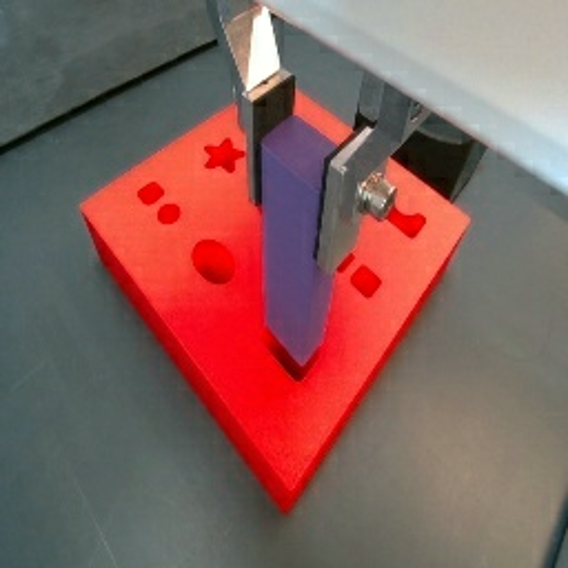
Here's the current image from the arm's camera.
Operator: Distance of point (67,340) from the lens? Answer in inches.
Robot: approx. 10.7 inches
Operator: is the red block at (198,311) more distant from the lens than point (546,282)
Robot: no
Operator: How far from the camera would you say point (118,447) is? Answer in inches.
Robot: approx. 9.3 inches
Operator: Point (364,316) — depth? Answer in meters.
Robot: approx. 0.239 meters
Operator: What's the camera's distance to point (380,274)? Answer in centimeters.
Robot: approx. 25.6 centimeters
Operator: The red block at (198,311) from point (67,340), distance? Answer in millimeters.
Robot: approx. 121 millimeters
